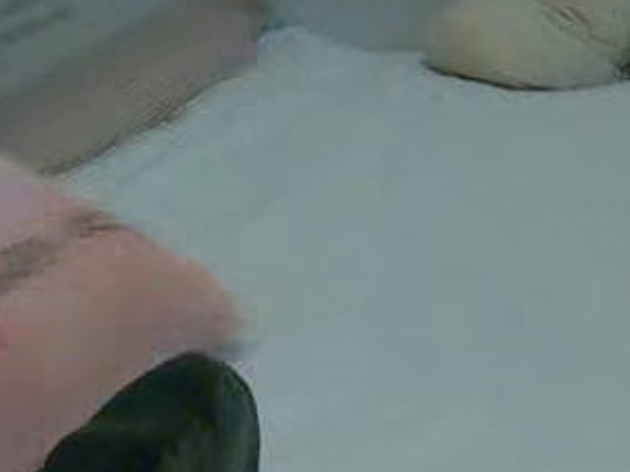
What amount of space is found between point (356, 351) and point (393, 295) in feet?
0.231

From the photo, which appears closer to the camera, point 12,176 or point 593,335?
point 12,176

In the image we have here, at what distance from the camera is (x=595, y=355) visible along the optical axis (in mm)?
478

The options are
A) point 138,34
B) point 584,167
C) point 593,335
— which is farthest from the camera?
point 138,34

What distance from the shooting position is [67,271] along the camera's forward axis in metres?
0.369

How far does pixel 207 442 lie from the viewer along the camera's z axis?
88 mm

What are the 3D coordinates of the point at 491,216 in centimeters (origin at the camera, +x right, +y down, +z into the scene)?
(13.2, -1.5, 66.5)

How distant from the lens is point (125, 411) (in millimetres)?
86

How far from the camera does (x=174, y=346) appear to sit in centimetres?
43.0

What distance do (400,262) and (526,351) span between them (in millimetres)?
130

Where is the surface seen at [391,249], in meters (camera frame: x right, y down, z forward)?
(0.052, 0.010, 0.609)

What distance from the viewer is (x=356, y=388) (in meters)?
0.453

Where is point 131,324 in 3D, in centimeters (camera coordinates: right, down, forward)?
(-7.6, 3.9, 39.8)

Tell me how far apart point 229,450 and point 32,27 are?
2.424 feet

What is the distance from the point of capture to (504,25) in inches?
39.50

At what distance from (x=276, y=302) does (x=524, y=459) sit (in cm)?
19.7

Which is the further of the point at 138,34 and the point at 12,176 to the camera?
the point at 138,34

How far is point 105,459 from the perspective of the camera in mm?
76

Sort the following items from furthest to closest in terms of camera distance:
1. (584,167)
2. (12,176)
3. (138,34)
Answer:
(138,34)
(584,167)
(12,176)

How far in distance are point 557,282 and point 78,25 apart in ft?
1.657

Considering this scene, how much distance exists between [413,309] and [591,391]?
0.124 meters

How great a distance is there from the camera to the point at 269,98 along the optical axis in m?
0.942

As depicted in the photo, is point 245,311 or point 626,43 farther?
point 626,43
